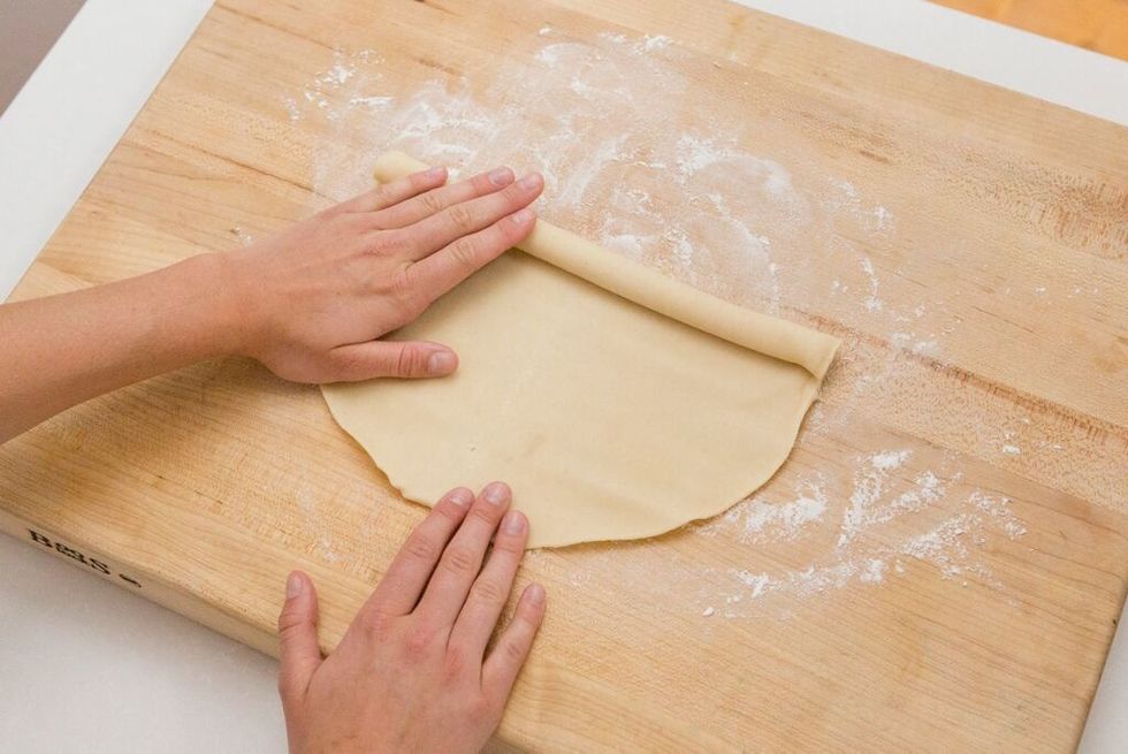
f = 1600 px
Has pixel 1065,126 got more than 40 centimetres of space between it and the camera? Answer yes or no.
yes
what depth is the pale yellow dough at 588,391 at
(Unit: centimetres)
87.1
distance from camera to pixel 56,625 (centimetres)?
89.3
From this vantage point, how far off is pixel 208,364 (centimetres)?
89.4
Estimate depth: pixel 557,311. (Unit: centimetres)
89.4
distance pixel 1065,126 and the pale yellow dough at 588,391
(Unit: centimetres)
32.3
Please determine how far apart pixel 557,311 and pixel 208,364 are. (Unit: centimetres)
19.7
